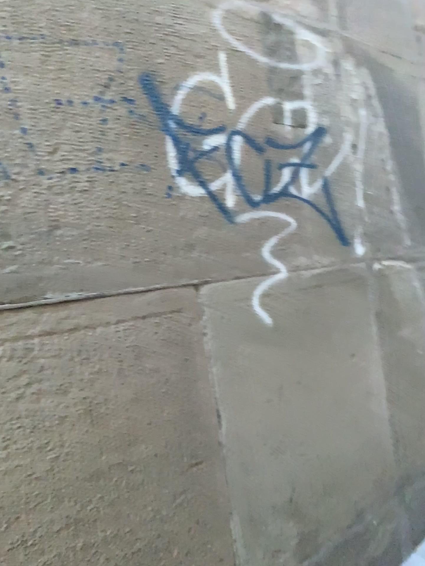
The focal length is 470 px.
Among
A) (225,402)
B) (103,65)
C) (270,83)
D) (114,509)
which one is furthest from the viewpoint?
(270,83)

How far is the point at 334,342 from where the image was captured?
168cm

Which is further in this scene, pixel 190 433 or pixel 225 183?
pixel 225 183

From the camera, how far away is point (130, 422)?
114cm

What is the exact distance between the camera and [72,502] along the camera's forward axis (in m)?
1.04

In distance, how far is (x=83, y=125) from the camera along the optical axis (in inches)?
44.4

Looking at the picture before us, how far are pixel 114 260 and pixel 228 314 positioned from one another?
390mm

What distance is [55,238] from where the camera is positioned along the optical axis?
1.07 m

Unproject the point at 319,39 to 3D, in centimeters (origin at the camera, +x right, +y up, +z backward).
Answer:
(39, 90, -174)

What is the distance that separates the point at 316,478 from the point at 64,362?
3.23ft

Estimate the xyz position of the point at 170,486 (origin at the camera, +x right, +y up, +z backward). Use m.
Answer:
(-0.11, -0.51, -1.20)

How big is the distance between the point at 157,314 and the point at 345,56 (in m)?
1.40

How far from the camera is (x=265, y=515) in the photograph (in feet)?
4.65

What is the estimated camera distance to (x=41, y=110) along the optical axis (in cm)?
107

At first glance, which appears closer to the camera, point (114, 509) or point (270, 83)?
point (114, 509)

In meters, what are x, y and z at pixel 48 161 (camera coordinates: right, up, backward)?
(-0.37, 0.28, -1.07)

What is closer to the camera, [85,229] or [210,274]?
[85,229]

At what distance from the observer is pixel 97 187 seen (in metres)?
1.14

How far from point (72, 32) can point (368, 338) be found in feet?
4.70

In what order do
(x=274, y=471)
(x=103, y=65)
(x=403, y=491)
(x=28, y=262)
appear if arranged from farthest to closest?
(x=403, y=491)
(x=274, y=471)
(x=103, y=65)
(x=28, y=262)

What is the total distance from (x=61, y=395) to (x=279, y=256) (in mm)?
808

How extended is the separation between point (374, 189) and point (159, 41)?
1.07 metres

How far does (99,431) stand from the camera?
1.09 m
